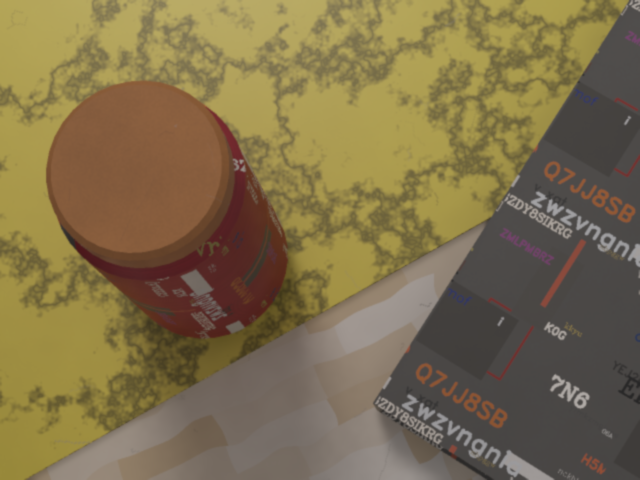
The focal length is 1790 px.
### Measure how much further back the spot at [533, 161] is relative to the jar near [167, 208]. (Unit: centimetres)
Roughly 11.1 cm

### Along the viewing direction, how far away is the spot at [349, 43] (centimetres)?
Roughly 69.1 cm

### Compute the depth of the spot at [431, 347] in camera coordinates. (Unit: centimetres)
Roughly 64.1 cm

### Work out how far the spot at [77, 267] is from the camera's viewpoint. (Unit: centimetres)
Roughly 68.2 cm

### How far does the camera sit from the spot at [558, 137] (centimetres)?
Roughly 65.3 cm

